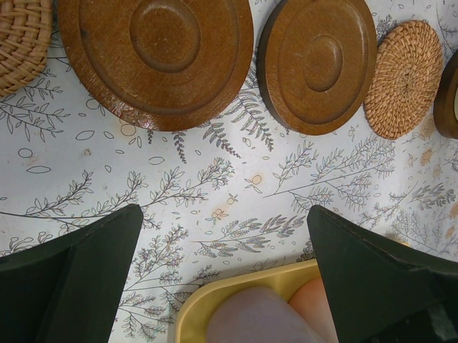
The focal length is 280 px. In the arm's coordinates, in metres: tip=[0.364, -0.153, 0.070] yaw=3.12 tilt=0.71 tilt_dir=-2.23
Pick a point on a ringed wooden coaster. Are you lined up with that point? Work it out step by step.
Ringed wooden coaster: at (446, 111)
Spot straight below the gripper: (186, 178)
Offset right in the picture ~ 0.287 m
Offset up in the picture ~ 0.038 m
Picture right, in the arm's axes = (cos(yaw), sin(yaw)) = (cos(3.12), sin(3.12)) = (-1.000, 0.022)
Picture up, in the arm's axes = (-sin(yaw), cos(yaw)) = (-0.022, -1.000)
Move = offset right * picture right + offset up * picture up = 0.287 * (-1.000, 0.022) + 0.038 * (-0.022, -1.000) = (-0.288, -0.032) m
Goal = tip + move = (0.364, -0.153) + (-0.288, -0.032) = (0.076, -0.185) m
Distance to move = sqrt((-0.288)**2 + (-0.032)**2) = 0.290 m
Lined up (within 0.02 m)? 0.290 >= 0.02, so no
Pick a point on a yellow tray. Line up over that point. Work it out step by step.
Yellow tray: at (285, 279)
Spot straight below the gripper: (186, 178)
Offset right in the picture ~ 0.095 m
Offset up in the picture ~ -0.119 m
Picture right, in the arm's axes = (cos(yaw), sin(yaw)) = (cos(3.12), sin(3.12)) = (-1.000, 0.022)
Picture up, in the arm's axes = (-sin(yaw), cos(yaw)) = (-0.022, -1.000)
Move = offset right * picture right + offset up * picture up = 0.095 * (-1.000, 0.022) + (-0.119) * (-0.022, -1.000) = (-0.092, 0.121) m
Goal = tip + move = (0.364, -0.153) + (-0.092, 0.121) = (0.272, -0.032) m
Distance to move = sqrt((-0.092)**2 + 0.121**2) = 0.152 m
Lined up already (within 0.02 m)? 0.152 >= 0.02, so no
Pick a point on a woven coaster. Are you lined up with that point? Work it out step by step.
Woven coaster: at (403, 91)
Spot straight below the gripper: (186, 178)
Offset right in the picture ~ 0.215 m
Offset up in the picture ~ 0.060 m
Picture right, in the arm's axes = (cos(yaw), sin(yaw)) = (cos(3.12), sin(3.12)) = (-1.000, 0.022)
Picture up, in the arm's axes = (-sin(yaw), cos(yaw)) = (-0.022, -1.000)
Move = offset right * picture right + offset up * picture up = 0.215 * (-1.000, 0.022) + 0.060 * (-0.022, -1.000) = (-0.216, -0.055) m
Goal = tip + move = (0.364, -0.153) + (-0.216, -0.055) = (0.148, -0.208) m
Distance to move = sqrt((-0.216)**2 + (-0.055)**2) = 0.223 m
Lined up (within 0.02 m)? 0.223 >= 0.02, so no
